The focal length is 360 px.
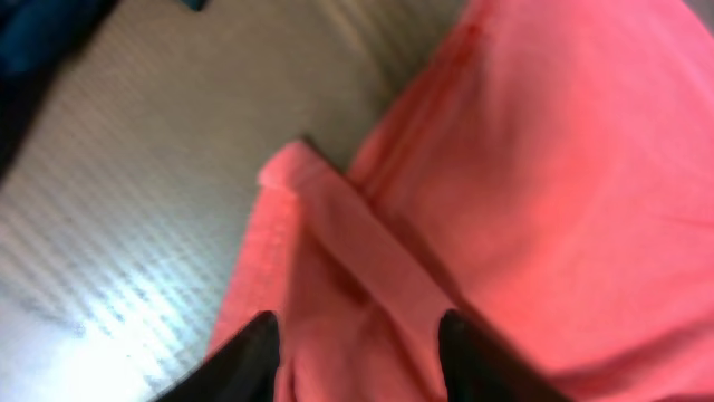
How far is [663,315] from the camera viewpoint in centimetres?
24.1

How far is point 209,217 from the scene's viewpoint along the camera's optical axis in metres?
0.175

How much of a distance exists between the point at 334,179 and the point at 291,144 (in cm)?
2.8

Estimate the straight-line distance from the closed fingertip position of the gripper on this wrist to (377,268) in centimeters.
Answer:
9.8

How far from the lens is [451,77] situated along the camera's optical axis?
0.207m

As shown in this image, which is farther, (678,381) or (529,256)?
(678,381)

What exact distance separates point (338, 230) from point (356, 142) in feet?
0.156

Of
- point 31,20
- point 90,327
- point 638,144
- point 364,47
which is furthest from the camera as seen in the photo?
point 638,144

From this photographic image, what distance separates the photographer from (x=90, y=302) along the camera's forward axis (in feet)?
0.534

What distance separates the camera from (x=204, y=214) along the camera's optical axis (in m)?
0.175

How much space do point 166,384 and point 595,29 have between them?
320mm

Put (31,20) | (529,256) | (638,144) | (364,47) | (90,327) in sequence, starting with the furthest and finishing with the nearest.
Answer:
(638,144) → (529,256) → (364,47) → (90,327) → (31,20)

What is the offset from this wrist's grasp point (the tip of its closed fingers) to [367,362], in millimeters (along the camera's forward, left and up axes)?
(96, -5, -52)

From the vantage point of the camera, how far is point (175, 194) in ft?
0.564

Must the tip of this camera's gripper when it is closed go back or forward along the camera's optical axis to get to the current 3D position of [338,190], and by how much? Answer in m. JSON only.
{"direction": "forward", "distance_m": 0.093}

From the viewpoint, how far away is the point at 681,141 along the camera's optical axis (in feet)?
0.811

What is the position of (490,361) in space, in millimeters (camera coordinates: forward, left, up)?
(65, -23, -29)

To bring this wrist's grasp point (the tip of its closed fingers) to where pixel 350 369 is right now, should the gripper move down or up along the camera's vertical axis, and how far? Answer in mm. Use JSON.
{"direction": "down", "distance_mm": 54}

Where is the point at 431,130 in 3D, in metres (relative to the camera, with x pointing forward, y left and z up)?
(0.203, -0.040, 0.040)

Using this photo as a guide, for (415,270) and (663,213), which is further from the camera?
(663,213)

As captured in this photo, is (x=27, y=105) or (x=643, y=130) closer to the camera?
(x=27, y=105)

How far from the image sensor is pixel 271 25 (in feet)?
0.603

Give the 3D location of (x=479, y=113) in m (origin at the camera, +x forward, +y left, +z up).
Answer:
(0.211, -0.069, 0.051)

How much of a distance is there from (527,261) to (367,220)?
103mm

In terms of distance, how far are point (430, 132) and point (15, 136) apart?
19.6 centimetres

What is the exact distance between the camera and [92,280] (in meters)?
0.163

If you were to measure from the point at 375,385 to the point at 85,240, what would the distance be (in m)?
0.158
